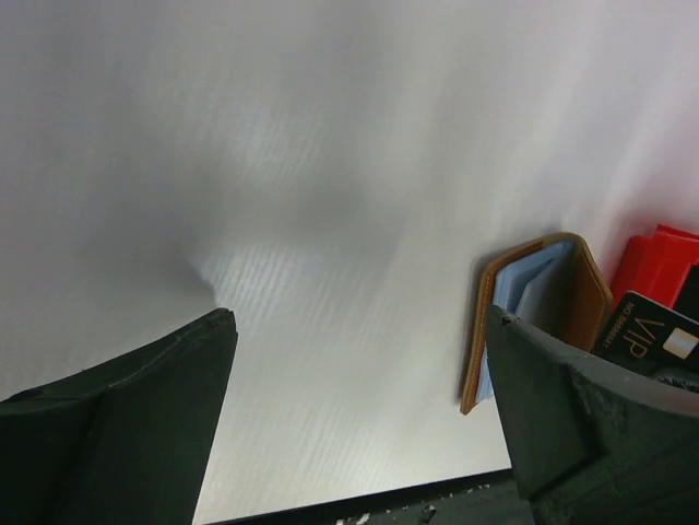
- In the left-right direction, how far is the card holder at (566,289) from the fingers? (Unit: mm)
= right: 135
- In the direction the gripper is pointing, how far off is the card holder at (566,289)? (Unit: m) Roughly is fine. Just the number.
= 0.08
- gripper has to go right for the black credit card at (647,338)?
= yes
